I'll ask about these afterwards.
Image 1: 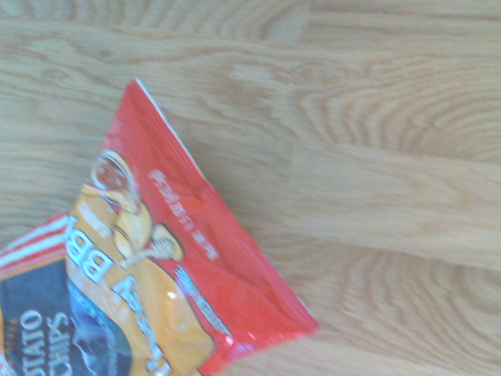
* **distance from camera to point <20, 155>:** 0.28 m
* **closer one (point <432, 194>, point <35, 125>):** Point <432, 194>
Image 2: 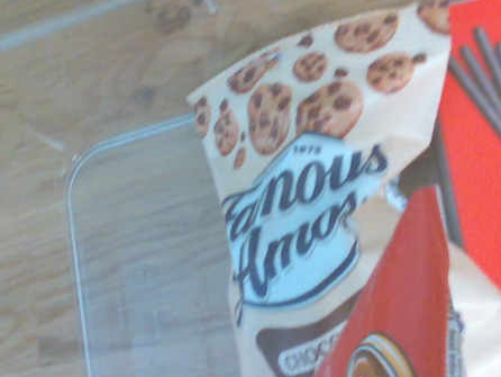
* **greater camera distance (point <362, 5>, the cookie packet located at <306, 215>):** Point <362, 5>
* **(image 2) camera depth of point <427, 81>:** 0.23 m
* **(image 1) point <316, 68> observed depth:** 0.26 m
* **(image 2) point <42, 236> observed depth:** 0.31 m
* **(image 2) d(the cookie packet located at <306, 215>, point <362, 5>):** 0.11 m
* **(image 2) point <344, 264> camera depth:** 0.22 m
